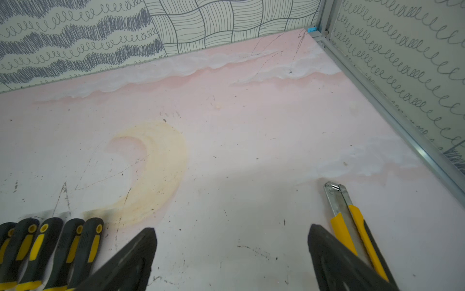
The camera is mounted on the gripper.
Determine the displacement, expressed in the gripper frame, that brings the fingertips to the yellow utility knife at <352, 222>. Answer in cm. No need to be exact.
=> 11 centimeters to the right / 4 centimeters down / 4 centimeters forward
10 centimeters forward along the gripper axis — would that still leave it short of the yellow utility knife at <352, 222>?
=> No
